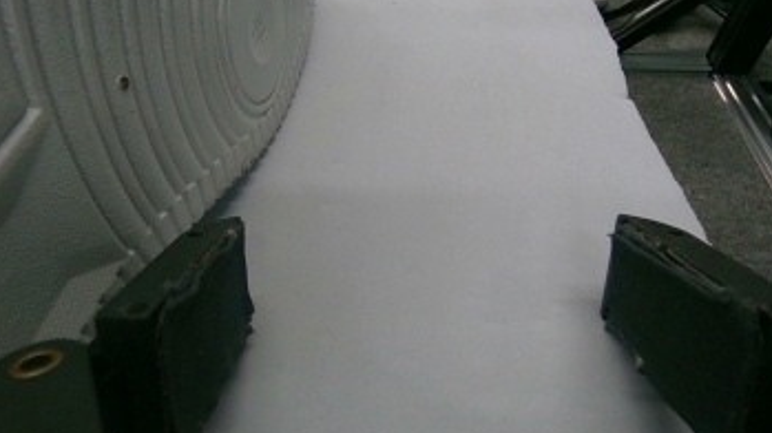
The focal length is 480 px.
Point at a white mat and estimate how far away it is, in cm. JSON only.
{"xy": [447, 118], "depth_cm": 14.5}
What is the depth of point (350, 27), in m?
0.18
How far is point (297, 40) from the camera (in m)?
0.15
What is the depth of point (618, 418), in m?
0.09
